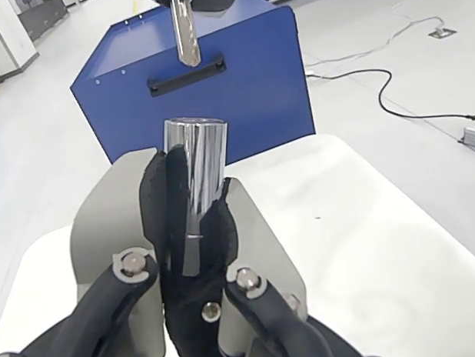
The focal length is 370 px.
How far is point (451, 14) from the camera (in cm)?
240.0
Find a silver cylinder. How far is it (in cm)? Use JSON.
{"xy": [201, 138], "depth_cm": 11.6}
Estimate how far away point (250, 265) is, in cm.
9.3
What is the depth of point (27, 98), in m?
4.60
